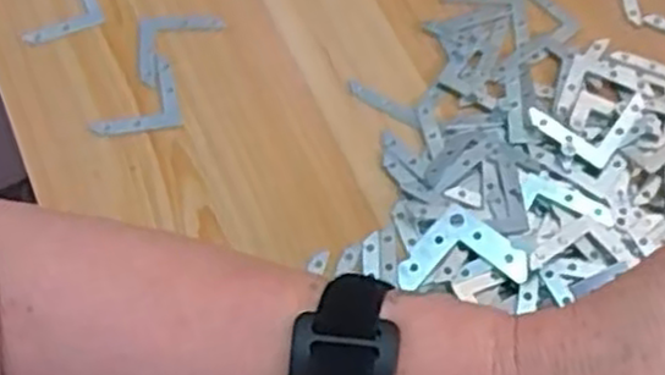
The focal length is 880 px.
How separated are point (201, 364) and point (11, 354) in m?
0.068

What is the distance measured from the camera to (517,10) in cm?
46.9

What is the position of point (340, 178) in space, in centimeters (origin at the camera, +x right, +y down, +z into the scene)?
(0.3, -0.3, 40.4)

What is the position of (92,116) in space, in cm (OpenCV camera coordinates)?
(-11.2, -3.2, 41.5)

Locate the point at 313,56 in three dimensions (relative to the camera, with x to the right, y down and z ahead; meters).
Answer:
(-0.010, -0.063, 0.441)

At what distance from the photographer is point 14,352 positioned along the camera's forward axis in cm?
30.2

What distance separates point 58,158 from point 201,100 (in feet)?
0.235

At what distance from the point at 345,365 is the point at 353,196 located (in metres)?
0.125

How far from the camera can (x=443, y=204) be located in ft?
1.300

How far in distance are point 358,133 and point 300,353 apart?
15.4 centimetres

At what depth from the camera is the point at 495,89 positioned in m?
0.439

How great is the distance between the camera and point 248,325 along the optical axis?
0.297m

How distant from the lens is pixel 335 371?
0.287 meters

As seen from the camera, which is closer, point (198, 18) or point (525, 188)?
point (525, 188)

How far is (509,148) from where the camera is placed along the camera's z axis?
1.368 ft

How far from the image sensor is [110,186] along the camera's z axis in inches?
15.72

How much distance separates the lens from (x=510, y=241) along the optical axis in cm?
38.3

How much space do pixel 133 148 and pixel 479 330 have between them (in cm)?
19.6

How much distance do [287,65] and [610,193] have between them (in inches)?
6.45
